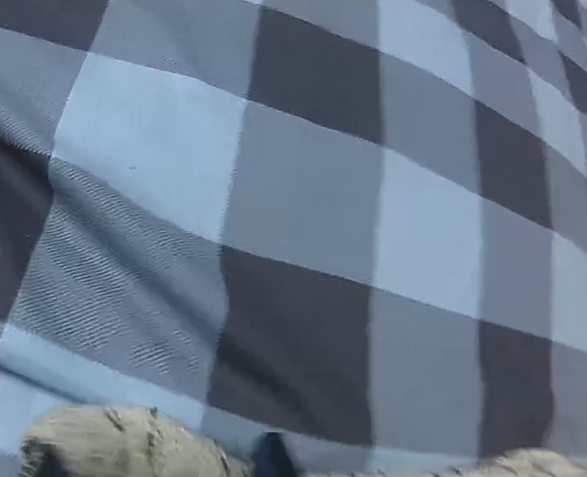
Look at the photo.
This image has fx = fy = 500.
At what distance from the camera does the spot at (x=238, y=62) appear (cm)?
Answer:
around 24.3 centimeters
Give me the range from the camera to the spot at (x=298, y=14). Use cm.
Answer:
around 27.6 centimeters
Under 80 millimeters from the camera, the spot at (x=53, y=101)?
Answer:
no
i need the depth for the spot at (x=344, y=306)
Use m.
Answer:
around 0.226 meters
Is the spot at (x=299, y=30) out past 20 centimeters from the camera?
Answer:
yes
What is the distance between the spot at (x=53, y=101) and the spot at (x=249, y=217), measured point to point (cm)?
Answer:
around 9.8 centimeters
